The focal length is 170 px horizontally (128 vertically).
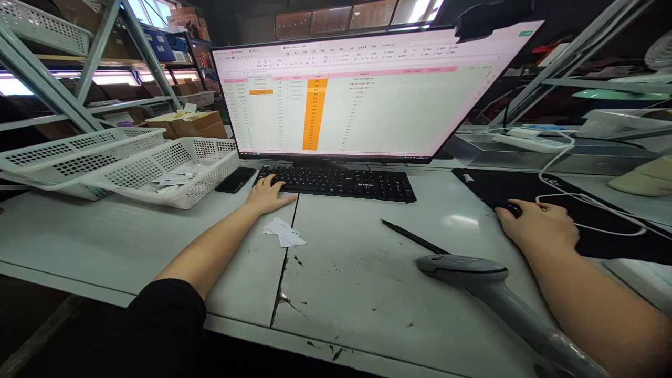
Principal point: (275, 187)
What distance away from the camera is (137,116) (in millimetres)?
1018

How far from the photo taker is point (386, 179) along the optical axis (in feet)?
1.570

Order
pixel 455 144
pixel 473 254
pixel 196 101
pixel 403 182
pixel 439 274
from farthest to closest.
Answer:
1. pixel 196 101
2. pixel 455 144
3. pixel 403 182
4. pixel 473 254
5. pixel 439 274

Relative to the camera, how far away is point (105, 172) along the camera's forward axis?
49.1 cm

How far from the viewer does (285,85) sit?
359mm

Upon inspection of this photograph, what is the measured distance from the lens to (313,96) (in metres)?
0.368

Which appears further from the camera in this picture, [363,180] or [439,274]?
[363,180]

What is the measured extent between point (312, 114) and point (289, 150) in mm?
135

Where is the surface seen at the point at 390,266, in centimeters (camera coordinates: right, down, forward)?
(21.0, 19.1, 30.1)

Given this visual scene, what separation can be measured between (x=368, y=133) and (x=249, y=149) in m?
0.331

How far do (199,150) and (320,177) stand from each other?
21.10 inches

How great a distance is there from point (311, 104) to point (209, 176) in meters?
0.359

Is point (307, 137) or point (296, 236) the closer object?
point (296, 236)

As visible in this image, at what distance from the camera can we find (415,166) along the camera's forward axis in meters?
0.605

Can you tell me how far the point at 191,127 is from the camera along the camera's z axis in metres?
0.674

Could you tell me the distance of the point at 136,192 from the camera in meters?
0.372

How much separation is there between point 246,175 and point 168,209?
10.49 inches

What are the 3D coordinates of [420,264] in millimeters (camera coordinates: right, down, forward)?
(257, 180, 293)

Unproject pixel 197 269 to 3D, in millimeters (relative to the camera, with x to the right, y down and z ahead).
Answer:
(-110, 155, 235)

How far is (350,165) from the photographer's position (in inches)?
23.86

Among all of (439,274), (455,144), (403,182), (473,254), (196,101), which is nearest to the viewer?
(439,274)

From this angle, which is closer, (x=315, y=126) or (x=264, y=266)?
(x=264, y=266)

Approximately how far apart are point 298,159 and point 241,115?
260 mm
